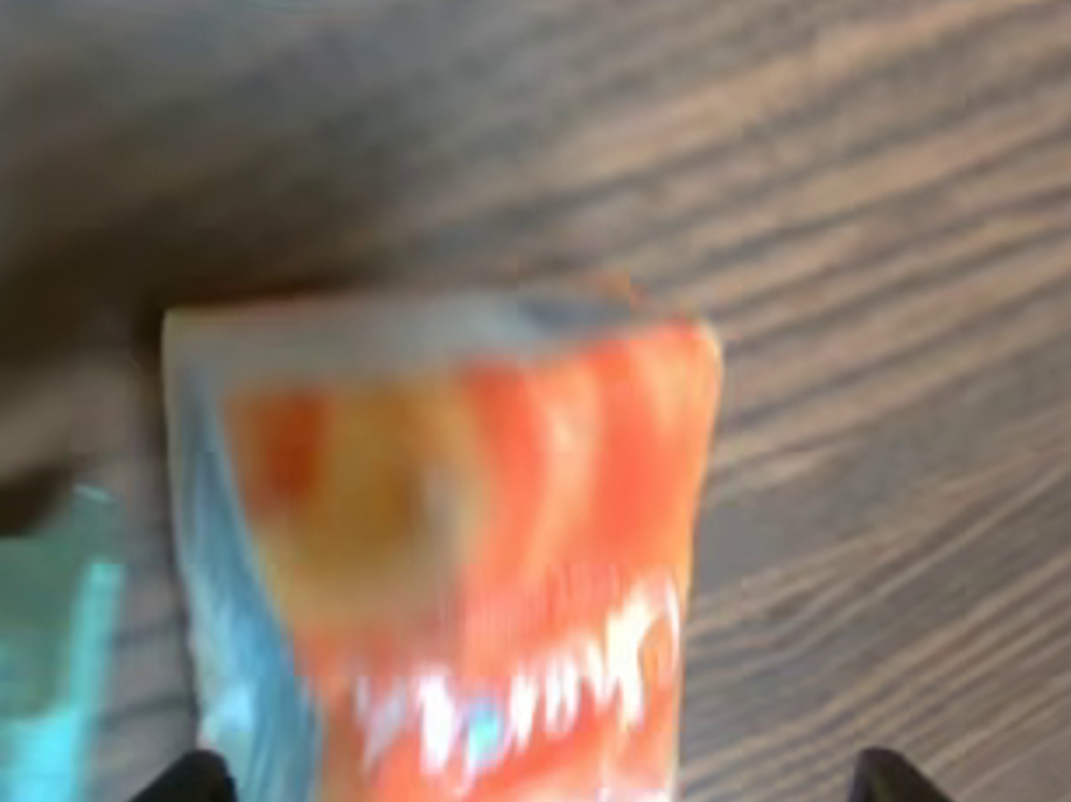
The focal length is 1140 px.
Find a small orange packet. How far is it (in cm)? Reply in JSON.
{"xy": [435, 446], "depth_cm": 11.2}
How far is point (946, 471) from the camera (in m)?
0.168
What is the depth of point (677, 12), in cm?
13.9
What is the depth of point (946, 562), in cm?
17.2
